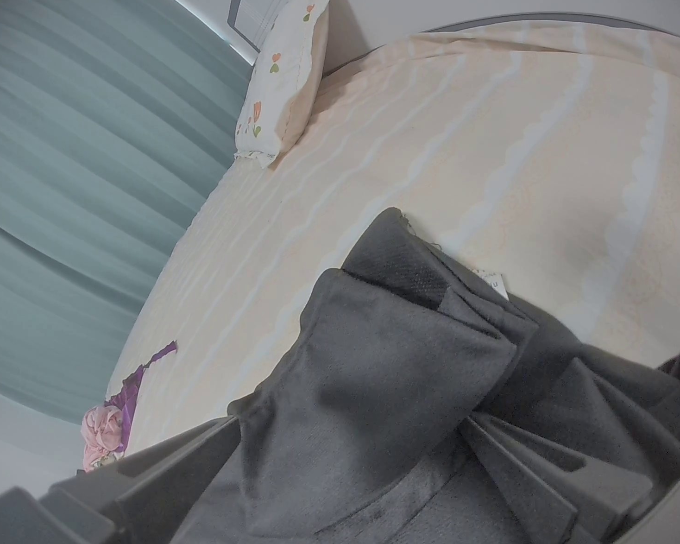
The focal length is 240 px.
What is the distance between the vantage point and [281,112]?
41.7cm

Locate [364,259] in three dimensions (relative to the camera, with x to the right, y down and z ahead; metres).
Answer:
(0.014, -0.007, 0.137)

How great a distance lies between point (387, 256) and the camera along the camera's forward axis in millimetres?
125

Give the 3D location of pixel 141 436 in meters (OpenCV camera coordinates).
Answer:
(-0.395, 0.309, 0.317)

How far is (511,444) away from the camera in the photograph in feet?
0.17

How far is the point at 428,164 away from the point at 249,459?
0.793 ft

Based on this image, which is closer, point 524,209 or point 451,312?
point 451,312

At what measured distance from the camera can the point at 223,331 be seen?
10.17 inches

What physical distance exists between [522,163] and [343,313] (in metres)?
0.15

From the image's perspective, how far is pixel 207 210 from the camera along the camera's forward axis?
802 mm

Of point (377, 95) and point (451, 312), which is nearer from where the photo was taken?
point (451, 312)

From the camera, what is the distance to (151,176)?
1.09 m

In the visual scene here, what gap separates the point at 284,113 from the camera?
1.371 feet

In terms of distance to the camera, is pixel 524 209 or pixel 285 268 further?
pixel 285 268

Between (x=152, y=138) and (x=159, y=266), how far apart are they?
0.76 m

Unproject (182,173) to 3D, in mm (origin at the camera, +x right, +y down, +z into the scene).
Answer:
(-883, -573, 1173)

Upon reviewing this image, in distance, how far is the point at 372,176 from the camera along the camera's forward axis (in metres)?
0.22

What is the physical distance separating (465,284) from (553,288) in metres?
0.04

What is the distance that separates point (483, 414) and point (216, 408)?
0.761ft

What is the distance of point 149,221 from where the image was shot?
3.872 ft

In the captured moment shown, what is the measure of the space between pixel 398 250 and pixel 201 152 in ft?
4.89

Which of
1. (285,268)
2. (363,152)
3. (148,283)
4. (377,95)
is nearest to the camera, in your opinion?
(285,268)

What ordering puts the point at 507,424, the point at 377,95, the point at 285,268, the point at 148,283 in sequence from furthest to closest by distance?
the point at 148,283 → the point at 377,95 → the point at 285,268 → the point at 507,424
